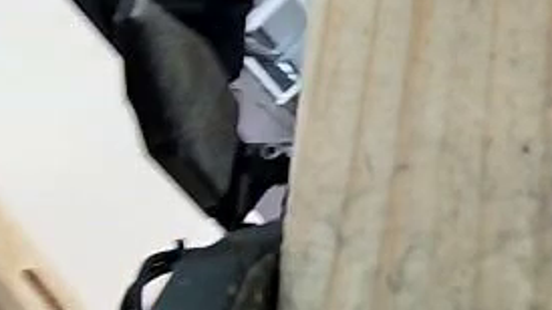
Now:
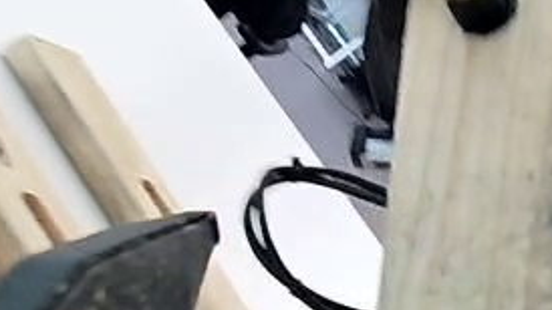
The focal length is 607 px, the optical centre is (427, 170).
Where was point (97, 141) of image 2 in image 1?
out of view
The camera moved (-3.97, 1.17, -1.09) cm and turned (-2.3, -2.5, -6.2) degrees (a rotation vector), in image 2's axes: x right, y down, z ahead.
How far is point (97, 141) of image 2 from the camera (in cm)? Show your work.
Same point in image 1: out of view, so can't triangulate
Depth ≈ 32.2 cm
